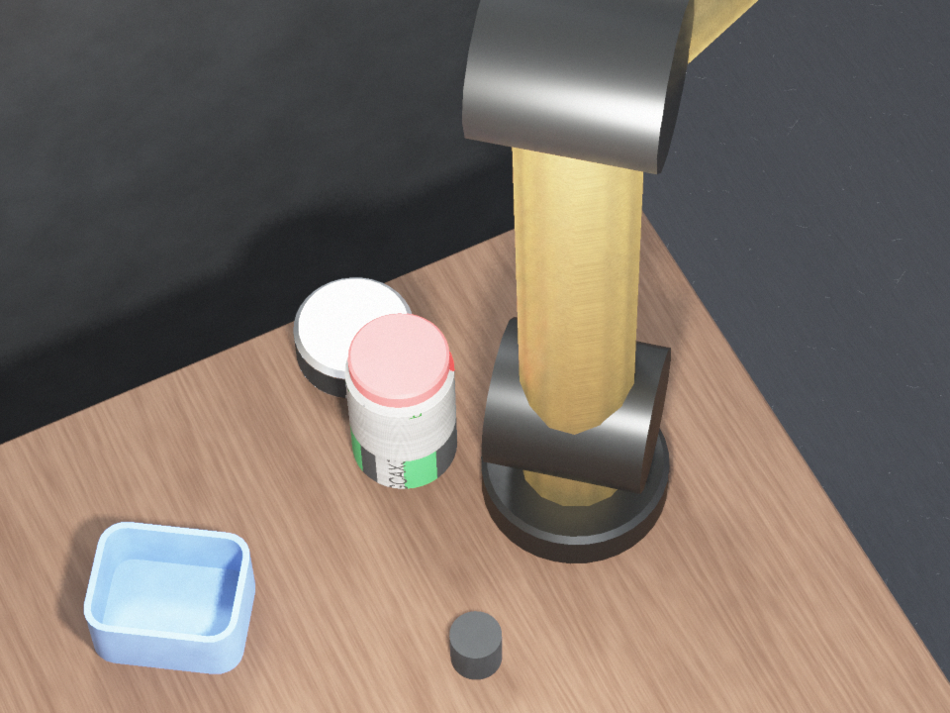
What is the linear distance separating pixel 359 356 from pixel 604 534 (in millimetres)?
203

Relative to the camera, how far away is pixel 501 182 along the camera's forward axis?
2.369 meters

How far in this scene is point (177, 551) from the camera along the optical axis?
1890 millimetres

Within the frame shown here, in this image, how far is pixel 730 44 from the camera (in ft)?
9.602

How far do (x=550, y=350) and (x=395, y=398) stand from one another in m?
0.159

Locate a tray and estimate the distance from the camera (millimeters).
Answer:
(170, 597), 1892 millimeters

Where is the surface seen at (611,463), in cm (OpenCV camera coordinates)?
(8.8, 6.9, 180.9)

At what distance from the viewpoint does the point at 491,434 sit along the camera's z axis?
1.816m

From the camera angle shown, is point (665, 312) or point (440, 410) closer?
point (440, 410)

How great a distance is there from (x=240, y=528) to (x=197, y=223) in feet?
1.212

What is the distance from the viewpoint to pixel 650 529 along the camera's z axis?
1912 mm

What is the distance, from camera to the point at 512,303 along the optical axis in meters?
2.018

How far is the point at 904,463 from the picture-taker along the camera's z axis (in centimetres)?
265.5

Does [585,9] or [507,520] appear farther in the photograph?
[507,520]

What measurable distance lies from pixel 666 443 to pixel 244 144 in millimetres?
434

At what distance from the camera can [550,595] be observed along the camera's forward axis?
6.207ft

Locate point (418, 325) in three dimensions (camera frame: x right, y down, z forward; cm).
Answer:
(-3.8, -2.1, 186.4)

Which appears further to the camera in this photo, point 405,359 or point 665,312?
point 665,312
